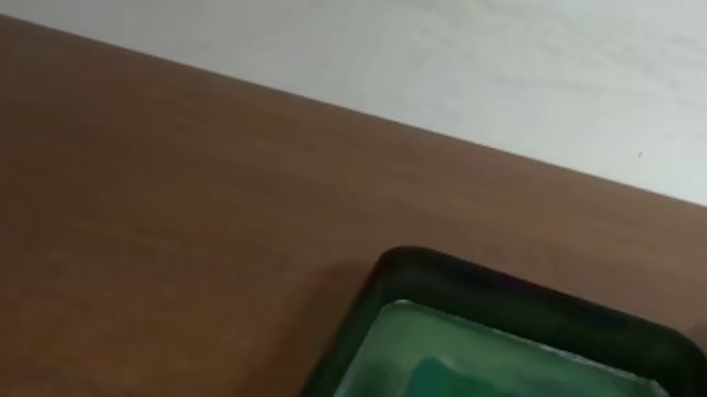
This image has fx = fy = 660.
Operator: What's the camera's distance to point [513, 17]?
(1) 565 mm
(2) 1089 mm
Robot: 1
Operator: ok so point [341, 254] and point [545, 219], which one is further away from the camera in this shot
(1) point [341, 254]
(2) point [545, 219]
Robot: 2
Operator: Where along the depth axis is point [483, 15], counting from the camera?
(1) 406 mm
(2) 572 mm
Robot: 2
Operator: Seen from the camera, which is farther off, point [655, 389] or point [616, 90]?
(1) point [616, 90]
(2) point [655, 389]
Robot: 1
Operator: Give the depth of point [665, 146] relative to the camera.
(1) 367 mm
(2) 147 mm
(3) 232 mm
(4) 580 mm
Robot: 4
